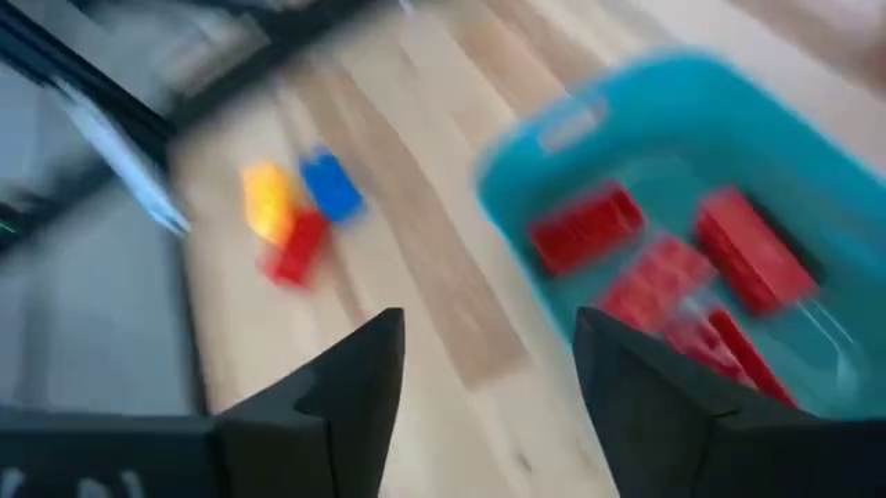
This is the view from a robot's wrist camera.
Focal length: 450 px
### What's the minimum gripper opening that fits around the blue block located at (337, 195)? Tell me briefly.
3.3 centimetres

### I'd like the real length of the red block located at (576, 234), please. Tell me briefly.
I'd put the red block located at (576, 234) at 6.5 centimetres.

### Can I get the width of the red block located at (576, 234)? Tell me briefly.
That'd be about 3.6 centimetres.

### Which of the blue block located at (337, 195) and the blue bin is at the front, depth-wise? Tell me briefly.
Closer: the blue bin

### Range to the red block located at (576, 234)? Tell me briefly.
28.0 centimetres or so.

